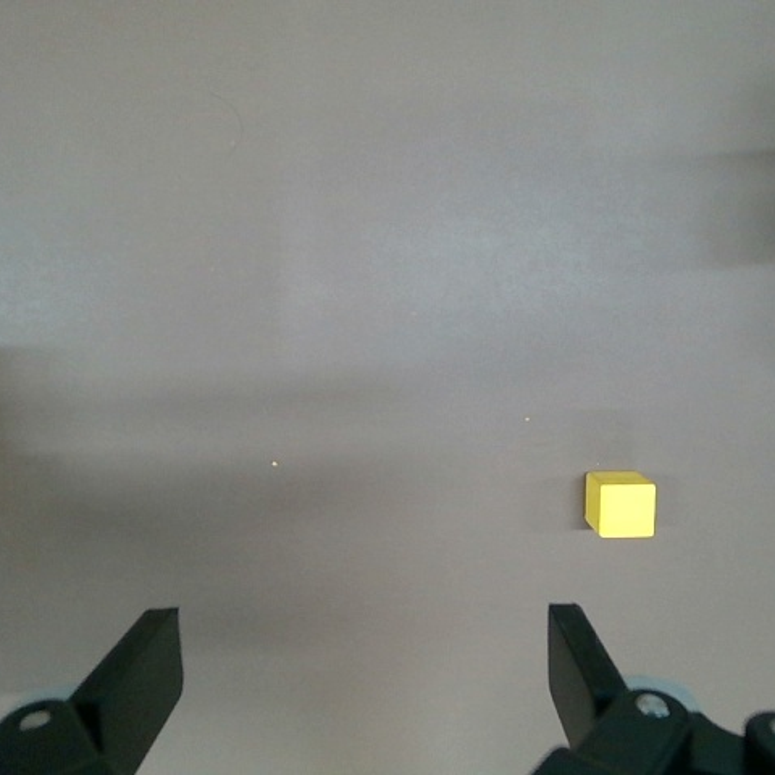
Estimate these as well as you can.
- gripper tip distance to the yellow block: 17.6 inches
